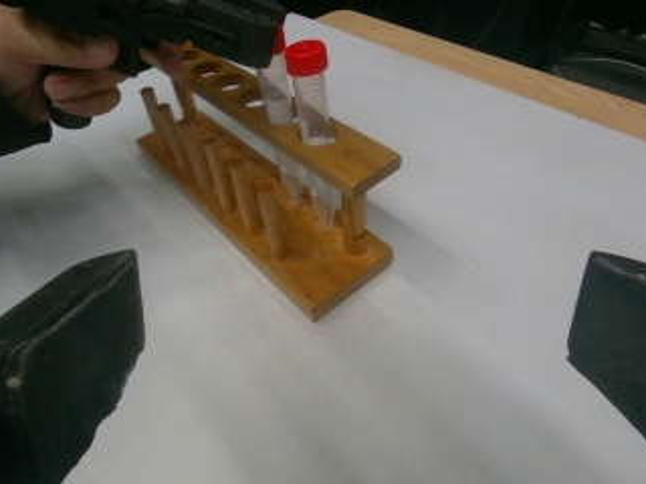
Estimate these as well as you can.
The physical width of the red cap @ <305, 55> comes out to 19 mm.
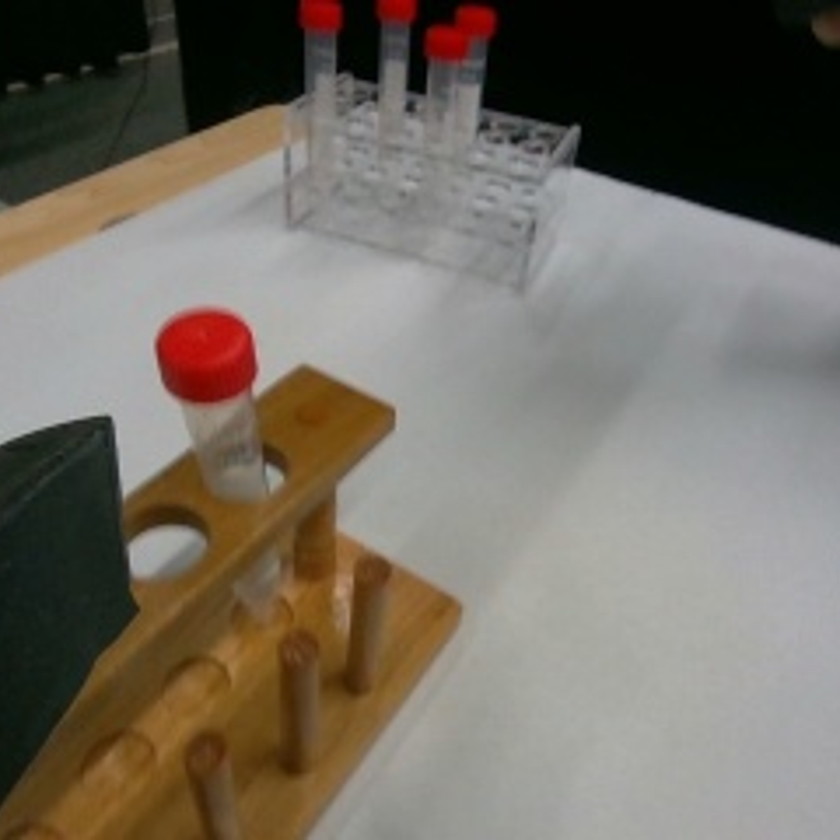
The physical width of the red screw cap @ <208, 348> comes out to 20 mm.
